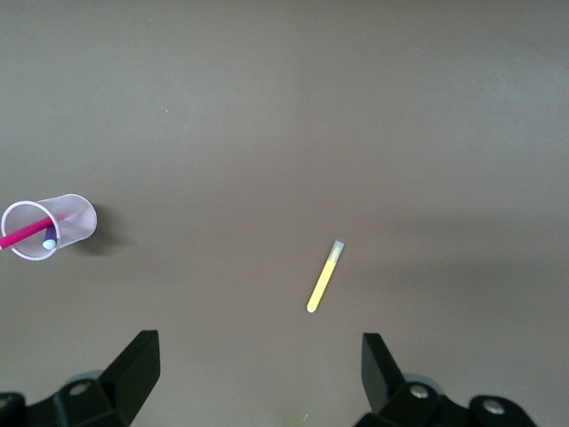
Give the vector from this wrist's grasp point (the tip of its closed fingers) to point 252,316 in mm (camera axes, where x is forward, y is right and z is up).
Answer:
(445, -49, -120)

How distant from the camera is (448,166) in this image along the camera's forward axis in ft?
1.750

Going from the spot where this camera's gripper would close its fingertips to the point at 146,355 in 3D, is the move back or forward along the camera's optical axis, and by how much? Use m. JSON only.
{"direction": "back", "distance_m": 0.028}

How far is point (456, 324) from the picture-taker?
581 mm

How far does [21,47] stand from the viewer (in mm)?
551

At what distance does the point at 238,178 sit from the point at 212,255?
142 mm

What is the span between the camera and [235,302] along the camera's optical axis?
607mm

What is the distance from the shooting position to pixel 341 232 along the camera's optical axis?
567mm

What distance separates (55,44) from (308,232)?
50.8cm

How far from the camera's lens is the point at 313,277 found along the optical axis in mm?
586

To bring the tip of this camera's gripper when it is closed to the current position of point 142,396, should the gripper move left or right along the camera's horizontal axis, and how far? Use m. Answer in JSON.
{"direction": "left", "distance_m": 0.045}

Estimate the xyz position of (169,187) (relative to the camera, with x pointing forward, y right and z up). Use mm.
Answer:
(576, -197, 46)

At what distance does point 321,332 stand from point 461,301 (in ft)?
0.797

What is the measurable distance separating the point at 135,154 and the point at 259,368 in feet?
1.431

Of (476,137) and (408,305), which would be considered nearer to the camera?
(476,137)

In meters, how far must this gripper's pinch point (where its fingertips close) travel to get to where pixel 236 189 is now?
0.422

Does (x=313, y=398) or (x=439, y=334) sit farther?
(x=313, y=398)

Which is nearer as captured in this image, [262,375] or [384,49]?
[384,49]

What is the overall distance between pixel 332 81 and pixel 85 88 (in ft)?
1.310

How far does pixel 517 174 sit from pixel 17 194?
837 mm

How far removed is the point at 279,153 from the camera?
0.550 metres

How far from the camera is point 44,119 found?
1.875 feet

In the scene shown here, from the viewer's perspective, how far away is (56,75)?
0.555 meters

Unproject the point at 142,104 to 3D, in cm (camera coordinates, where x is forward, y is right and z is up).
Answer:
(55.3, -23.3, 17.8)

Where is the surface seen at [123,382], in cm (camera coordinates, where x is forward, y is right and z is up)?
(11.7, -5.6, -5.7)
